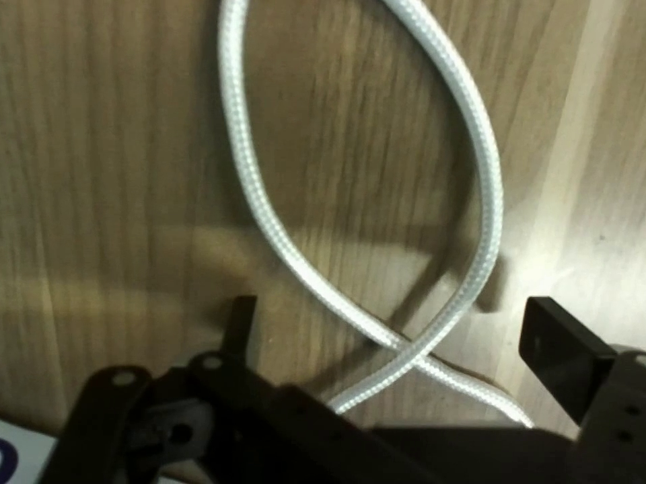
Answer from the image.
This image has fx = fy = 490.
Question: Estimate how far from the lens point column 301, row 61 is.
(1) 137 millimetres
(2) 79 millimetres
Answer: 1

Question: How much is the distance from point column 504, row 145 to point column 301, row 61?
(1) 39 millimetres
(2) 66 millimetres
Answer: 2

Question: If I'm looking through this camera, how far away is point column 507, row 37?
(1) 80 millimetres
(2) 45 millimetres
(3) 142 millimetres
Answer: 3

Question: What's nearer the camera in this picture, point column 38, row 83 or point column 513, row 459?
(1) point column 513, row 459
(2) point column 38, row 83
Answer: 1

